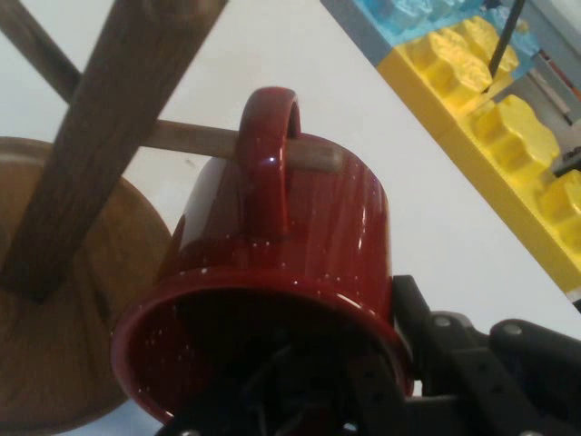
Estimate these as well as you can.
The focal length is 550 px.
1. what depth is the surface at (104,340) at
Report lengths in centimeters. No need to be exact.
25 centimeters
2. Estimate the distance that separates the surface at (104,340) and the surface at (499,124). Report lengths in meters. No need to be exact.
0.99 meters
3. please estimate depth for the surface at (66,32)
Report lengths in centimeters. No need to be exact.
36 centimeters
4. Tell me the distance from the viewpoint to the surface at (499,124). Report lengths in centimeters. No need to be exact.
108 centimeters
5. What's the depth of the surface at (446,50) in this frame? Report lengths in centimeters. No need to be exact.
115 centimeters
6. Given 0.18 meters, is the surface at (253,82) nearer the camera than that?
No
